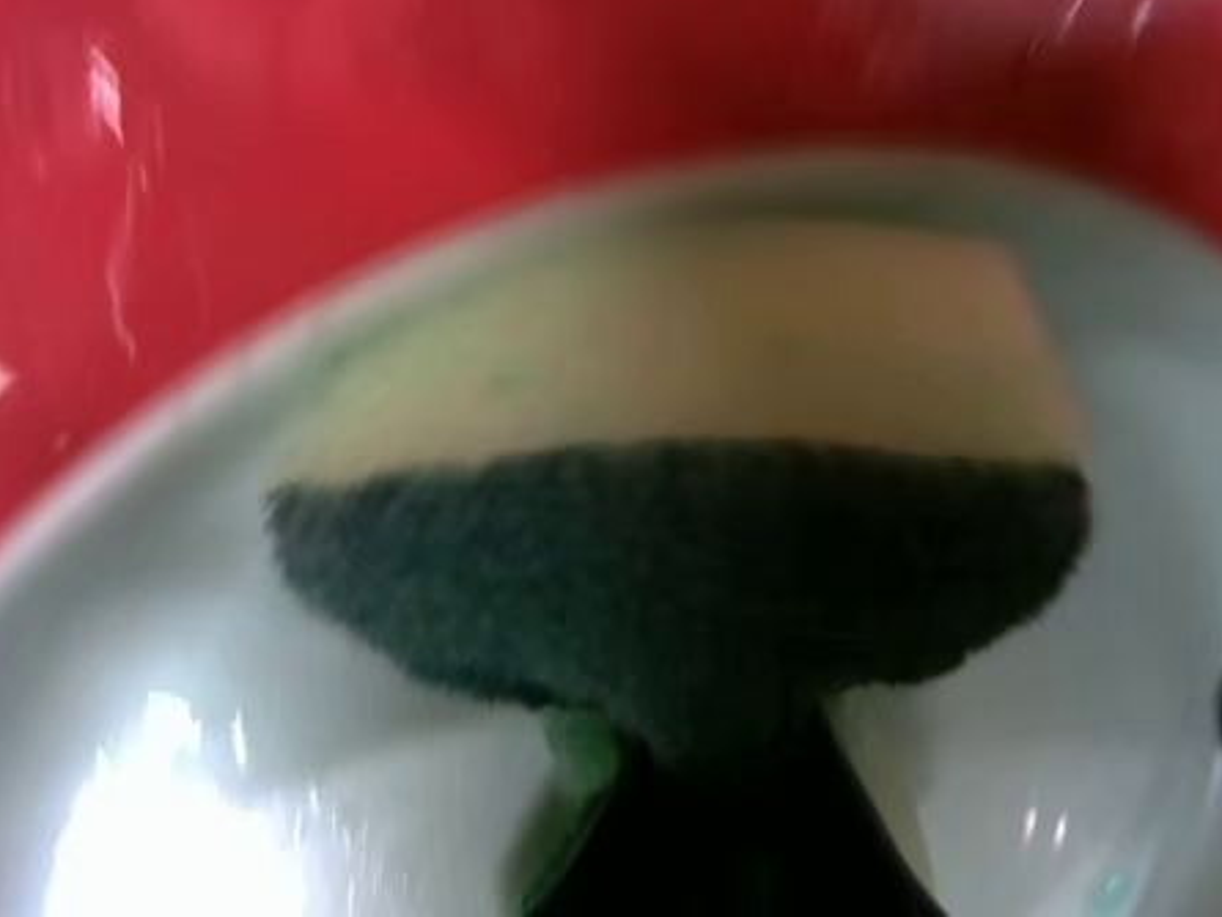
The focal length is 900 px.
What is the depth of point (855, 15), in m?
0.090
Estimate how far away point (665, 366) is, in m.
0.087
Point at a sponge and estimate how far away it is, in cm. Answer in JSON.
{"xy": [682, 490], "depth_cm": 8.7}
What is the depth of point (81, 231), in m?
0.071
